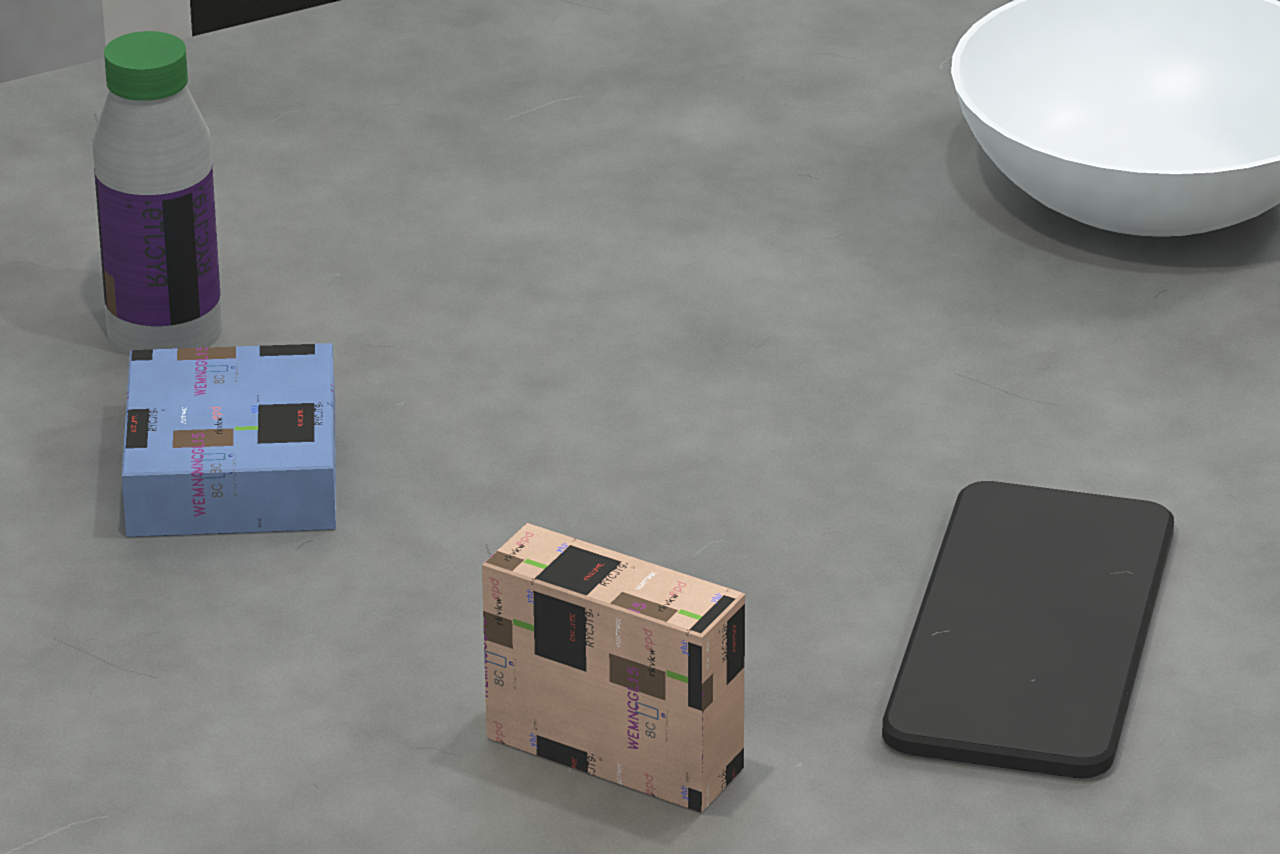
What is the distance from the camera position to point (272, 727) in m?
1.549

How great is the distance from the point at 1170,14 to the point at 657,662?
520mm

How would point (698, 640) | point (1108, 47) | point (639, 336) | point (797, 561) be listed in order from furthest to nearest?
1. point (1108, 47)
2. point (639, 336)
3. point (797, 561)
4. point (698, 640)

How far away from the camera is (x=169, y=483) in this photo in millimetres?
1634

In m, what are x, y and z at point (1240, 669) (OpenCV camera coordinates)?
(0.204, 0.082, 1.574)

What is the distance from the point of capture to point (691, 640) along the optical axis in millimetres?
1472

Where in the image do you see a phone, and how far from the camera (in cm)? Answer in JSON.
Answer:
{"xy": [1031, 630], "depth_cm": 158.0}

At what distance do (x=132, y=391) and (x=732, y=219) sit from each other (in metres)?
0.279

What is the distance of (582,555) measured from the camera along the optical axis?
59.35 inches

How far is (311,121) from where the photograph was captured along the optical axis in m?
1.904

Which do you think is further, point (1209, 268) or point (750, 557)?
point (1209, 268)

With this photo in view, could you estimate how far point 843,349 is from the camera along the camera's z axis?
1.751m

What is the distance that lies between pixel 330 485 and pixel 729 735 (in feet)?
0.673

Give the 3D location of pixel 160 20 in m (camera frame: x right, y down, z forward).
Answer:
(-0.297, -0.252, 2.867)

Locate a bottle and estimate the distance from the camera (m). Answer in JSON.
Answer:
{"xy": [155, 200], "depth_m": 1.710}

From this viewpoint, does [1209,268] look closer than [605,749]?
No

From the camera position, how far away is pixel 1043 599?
1596 mm

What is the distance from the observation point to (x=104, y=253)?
5.692ft

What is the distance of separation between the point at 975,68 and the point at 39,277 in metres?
0.381
